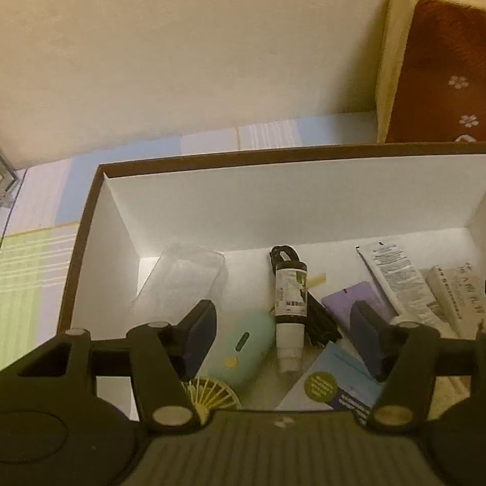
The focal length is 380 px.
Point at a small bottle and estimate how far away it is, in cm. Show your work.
Location: (292, 273)
Edges: (275, 316), (306, 316)
Span in the image = 306 - 275 = 31 px
Real span: about 2.3 cm
Distance = focal length * real span / span in the image = 380 * 2.3 / 31 = 28.2 cm
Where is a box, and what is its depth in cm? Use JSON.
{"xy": [451, 202], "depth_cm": 33.3}
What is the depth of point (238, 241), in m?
0.334
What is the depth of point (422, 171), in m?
0.295
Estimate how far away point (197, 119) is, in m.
0.453
